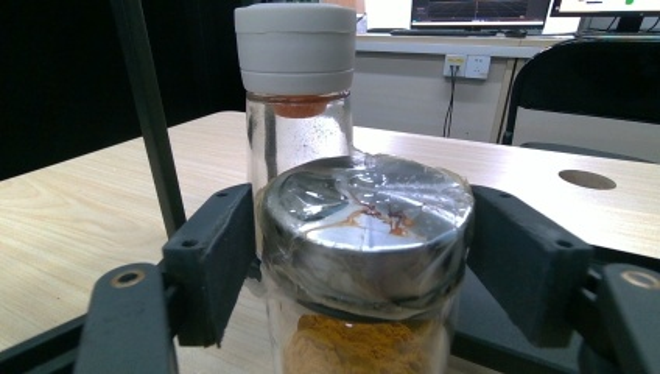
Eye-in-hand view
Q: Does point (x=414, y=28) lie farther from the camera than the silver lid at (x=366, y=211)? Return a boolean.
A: True
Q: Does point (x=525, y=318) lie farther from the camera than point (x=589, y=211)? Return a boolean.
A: False
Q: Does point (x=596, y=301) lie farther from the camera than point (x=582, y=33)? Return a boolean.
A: False
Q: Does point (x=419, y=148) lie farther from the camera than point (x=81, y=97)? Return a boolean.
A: False
